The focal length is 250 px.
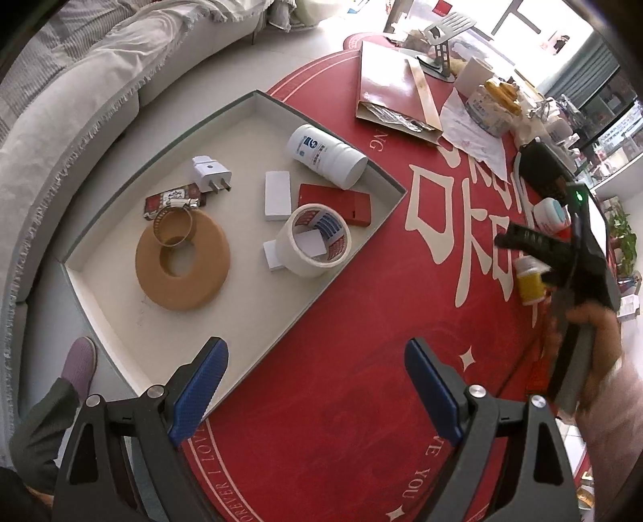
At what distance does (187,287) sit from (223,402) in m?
0.097

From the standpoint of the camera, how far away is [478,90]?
291mm

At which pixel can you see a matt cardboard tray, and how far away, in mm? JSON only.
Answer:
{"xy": [169, 329], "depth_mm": 178}

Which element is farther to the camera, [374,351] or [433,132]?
[433,132]

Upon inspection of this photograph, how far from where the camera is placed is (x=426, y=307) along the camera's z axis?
22.0 centimetres

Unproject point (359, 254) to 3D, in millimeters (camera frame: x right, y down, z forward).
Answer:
(40, -18, 222)

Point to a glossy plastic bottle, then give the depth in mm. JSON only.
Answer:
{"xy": [326, 157], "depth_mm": 201}

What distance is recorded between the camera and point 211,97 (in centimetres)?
79.9

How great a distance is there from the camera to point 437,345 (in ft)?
0.696

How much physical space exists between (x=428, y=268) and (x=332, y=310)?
0.356ft

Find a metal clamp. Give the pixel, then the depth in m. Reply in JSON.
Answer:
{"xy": [173, 227], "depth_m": 0.171}

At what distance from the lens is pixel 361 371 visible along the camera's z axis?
19.6 centimetres

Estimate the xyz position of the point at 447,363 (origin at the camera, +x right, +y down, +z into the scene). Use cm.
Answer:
(13.1, 8.8, 20.9)

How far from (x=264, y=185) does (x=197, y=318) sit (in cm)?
13.6

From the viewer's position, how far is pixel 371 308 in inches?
8.33

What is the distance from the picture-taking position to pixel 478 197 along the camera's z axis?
0.898 feet

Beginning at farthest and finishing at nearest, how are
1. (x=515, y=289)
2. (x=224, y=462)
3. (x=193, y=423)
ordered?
(x=515, y=289), (x=224, y=462), (x=193, y=423)

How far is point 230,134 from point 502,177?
41.0 centimetres

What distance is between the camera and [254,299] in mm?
196

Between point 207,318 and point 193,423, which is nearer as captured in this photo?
point 193,423
